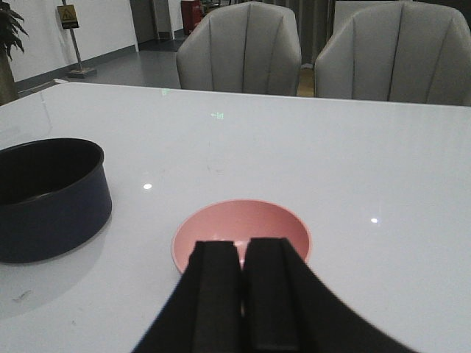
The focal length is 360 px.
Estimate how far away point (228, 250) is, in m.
0.103
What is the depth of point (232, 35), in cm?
136.4
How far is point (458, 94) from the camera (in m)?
1.039
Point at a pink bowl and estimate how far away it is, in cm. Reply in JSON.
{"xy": [238, 220], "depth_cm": 41.0}
